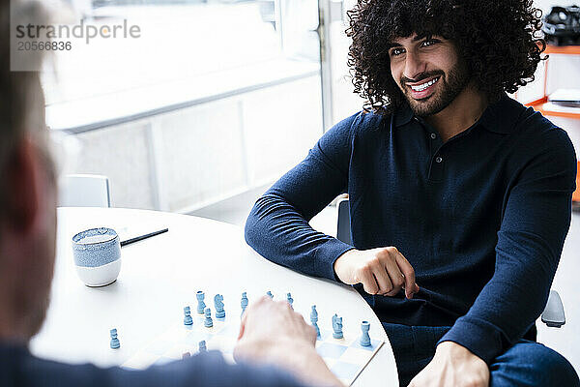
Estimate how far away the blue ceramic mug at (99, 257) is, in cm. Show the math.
Opposite edges: (97, 227), (97, 287)
Physical span ≈ 11.8 cm
Span in the image = 287 - 227 = 60 px
Focal length ≈ 650 px
Depth = focal length · physical span / span in the image = 650 · 11.8 / 60 = 127.8 cm
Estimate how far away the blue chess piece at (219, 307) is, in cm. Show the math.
Opposite edges: (218, 293), (221, 318)
Physical span ≈ 4.5 cm
Span in the image = √((221 - 218)² + (318 - 293)²) = 25 px
Depth = focal length · physical span / span in the image = 650 · 4.5 / 25 = 117.0 cm
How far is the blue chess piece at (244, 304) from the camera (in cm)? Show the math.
Opposite edges: (243, 291), (243, 313)
Physical span ≈ 3.9 cm
Span in the image = 313 - 291 = 22 px
Depth = focal length · physical span / span in the image = 650 · 3.9 / 22 = 115.2 cm
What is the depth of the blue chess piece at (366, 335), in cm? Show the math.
Opposite edges: (364, 320), (366, 347)
Physical span ≈ 4.2 cm
Span in the image = √((366 - 364)² + (347 - 320)²) = 27 px
Depth = focal length · physical span / span in the image = 650 · 4.2 / 27 = 101.1 cm
